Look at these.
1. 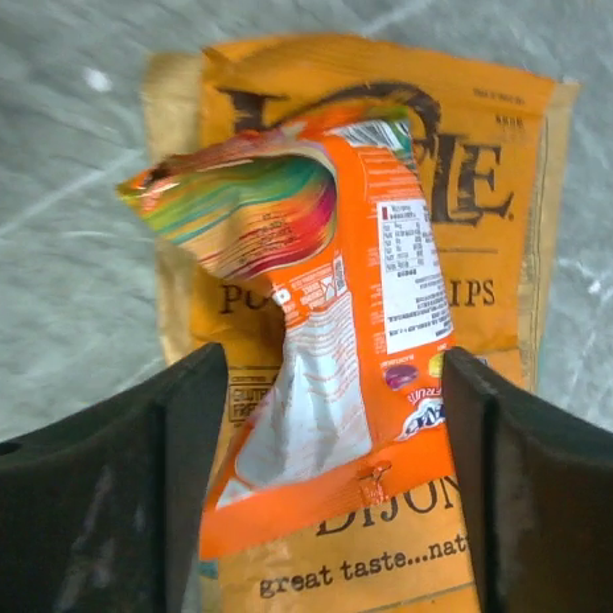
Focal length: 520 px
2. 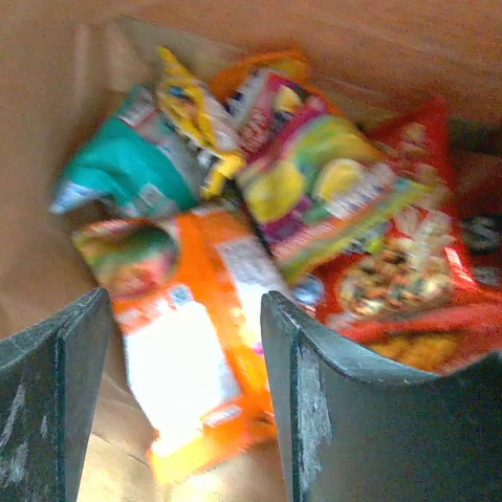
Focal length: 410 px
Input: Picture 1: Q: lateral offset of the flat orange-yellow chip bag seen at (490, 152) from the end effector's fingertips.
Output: Right by 2.8 inches.
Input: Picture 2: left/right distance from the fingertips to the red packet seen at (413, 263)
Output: Right by 4.8 inches.
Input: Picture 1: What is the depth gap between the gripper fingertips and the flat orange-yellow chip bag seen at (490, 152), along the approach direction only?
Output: 5.3 inches.
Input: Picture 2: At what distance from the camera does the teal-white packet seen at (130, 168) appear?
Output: 10.9 inches.
